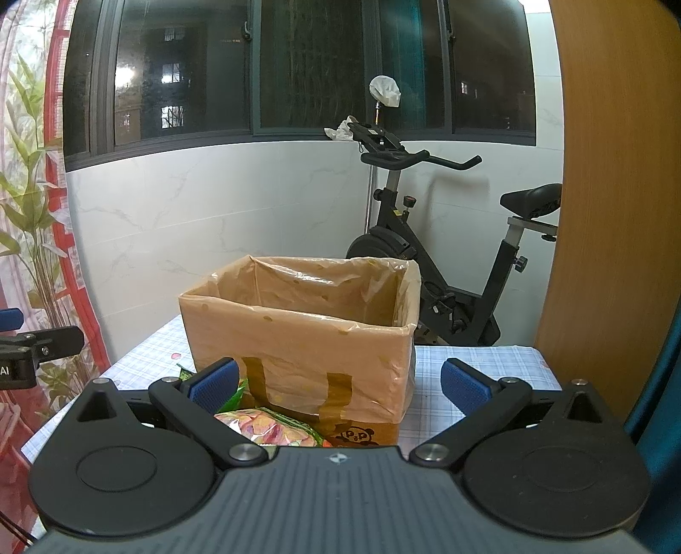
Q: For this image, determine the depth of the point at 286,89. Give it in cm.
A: Around 149.2 centimetres
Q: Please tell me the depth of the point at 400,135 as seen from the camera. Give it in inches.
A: Around 64.1 inches
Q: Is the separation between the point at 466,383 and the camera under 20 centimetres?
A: Yes
